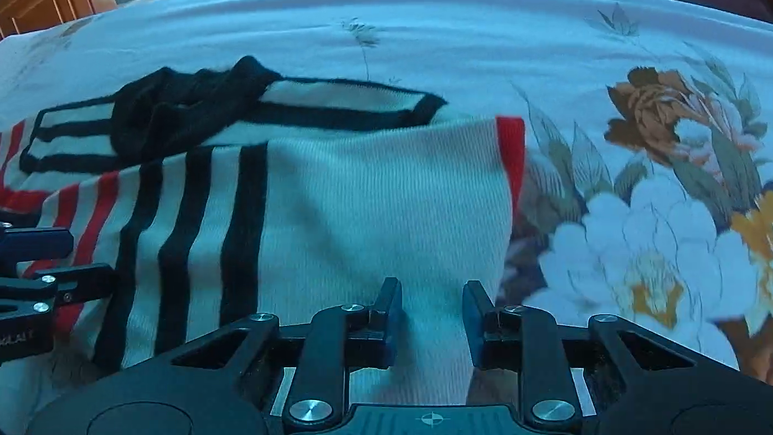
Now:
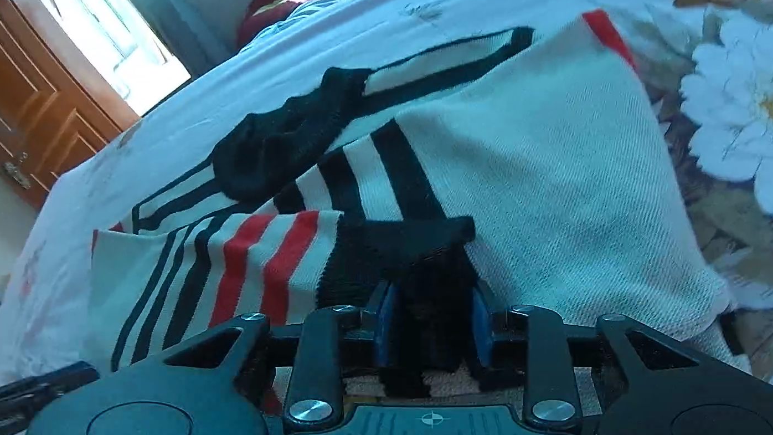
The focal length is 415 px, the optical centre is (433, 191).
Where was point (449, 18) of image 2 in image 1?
[382, 51]
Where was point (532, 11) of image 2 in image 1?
[461, 81]
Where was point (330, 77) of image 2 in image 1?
[242, 66]
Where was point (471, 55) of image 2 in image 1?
[371, 104]
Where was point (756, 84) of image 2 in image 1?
[638, 262]
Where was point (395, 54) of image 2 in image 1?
[311, 69]
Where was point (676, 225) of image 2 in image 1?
[451, 388]
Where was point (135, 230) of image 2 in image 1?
[32, 136]
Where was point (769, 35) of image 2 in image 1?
[688, 212]
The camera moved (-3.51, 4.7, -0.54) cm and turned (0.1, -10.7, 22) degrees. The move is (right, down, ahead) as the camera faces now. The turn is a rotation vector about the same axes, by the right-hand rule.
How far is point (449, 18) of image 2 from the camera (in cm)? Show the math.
In image 1: (382, 51)
Lens distortion: too large to triangulate
Depth ≈ 32.1 cm
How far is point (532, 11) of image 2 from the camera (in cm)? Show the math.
In image 1: (461, 81)
Lens distortion: too large to triangulate
Depth ≈ 28.3 cm
